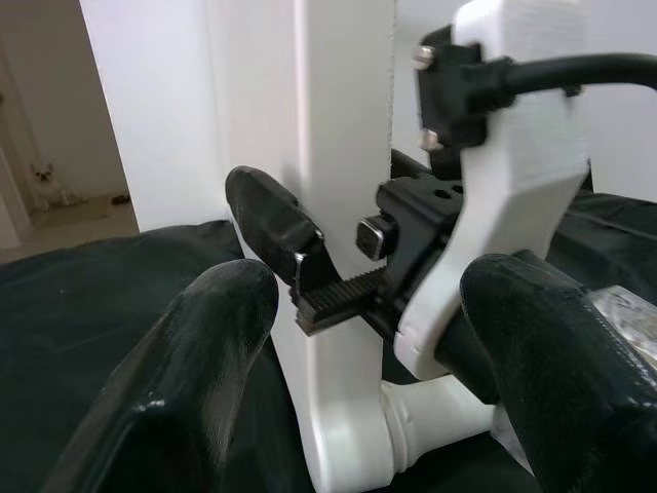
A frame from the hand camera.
depth from camera for the panel at pixel (343, 155)
(in centimetres) No need to be exact. Number only. 18
Distance between pixel (249, 200) and the panel at pixel (343, 155) please
(in centimetres) No need to be exact. Number only. 4
Say the depth of pixel (379, 43). (in centimetres) No need to be exact. Number only. 16
i need the depth for pixel (450, 238)
(in centimetres) No need to be exact. Number only. 13
How much farther from the viewer is pixel (249, 200) than pixel (218, 346), in centimetres? No need to be exact. Number only. 10
